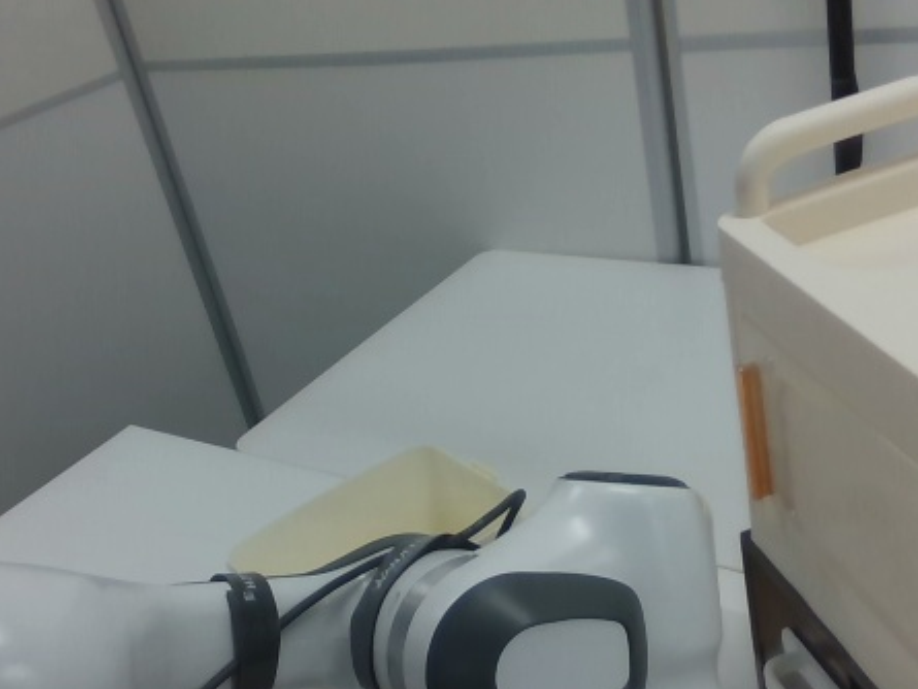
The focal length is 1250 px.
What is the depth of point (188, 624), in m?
0.608
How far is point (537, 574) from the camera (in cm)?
58.3
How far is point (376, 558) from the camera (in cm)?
66.6
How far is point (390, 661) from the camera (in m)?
0.601
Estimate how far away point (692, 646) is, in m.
0.616
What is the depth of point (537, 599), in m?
0.570
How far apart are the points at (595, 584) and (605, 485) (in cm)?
5.1
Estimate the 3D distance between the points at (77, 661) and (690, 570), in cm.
29.5
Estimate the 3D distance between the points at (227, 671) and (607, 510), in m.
0.204
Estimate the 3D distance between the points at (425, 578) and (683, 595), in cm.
12.6
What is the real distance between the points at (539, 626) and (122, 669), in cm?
18.2
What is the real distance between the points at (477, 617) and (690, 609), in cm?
11.6
